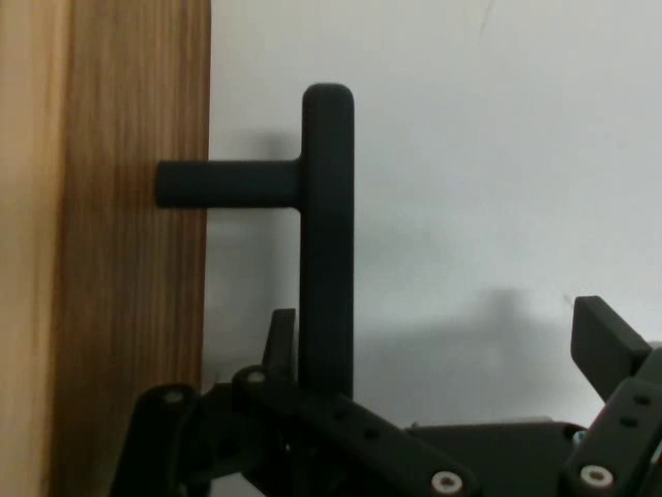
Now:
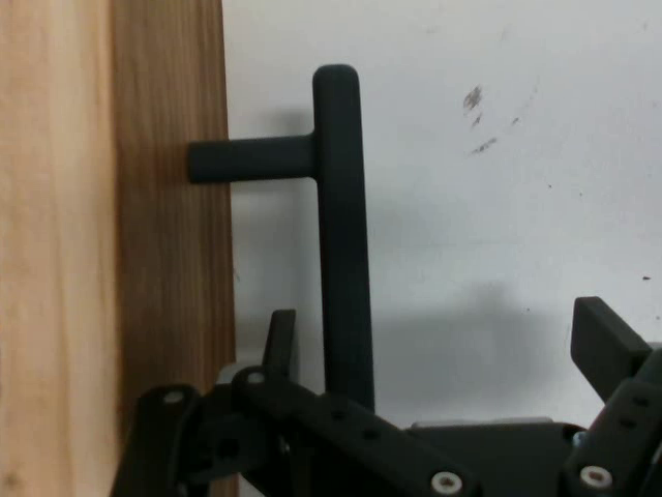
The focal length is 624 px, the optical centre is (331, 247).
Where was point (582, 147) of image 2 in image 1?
out of view
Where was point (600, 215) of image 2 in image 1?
out of view
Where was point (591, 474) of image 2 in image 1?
on the gripper
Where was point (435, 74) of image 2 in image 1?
out of view
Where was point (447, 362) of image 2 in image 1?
out of view
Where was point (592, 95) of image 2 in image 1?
out of view
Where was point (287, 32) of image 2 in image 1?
[642, 43]
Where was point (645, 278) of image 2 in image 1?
out of view
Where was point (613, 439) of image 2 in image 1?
on the gripper
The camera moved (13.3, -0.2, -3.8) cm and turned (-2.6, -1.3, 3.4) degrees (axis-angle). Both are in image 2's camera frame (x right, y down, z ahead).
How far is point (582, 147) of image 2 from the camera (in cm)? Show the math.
Same point in image 1: out of view, so can't triangulate
Depth ~ 24.4 cm
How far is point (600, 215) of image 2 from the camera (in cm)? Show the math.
Same point in image 1: out of view, so can't triangulate
Depth ~ 24.2 cm
